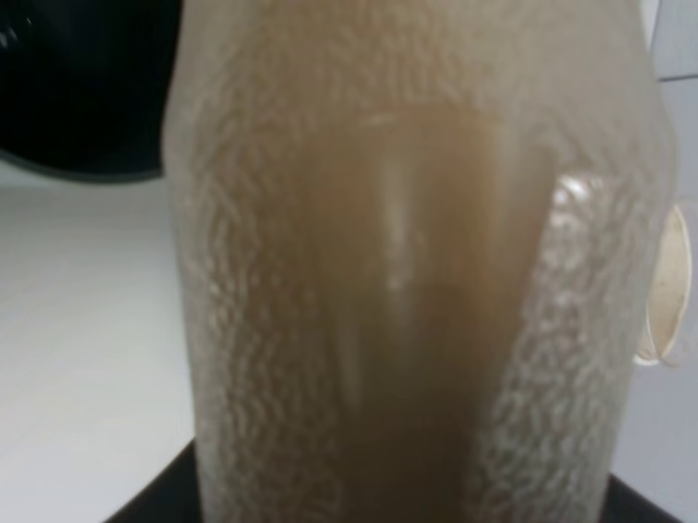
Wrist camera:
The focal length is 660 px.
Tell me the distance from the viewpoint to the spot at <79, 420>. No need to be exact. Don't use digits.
twenty-three centimetres

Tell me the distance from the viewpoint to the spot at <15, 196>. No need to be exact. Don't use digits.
twenty-one centimetres

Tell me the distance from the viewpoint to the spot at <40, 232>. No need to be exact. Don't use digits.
twenty-two centimetres

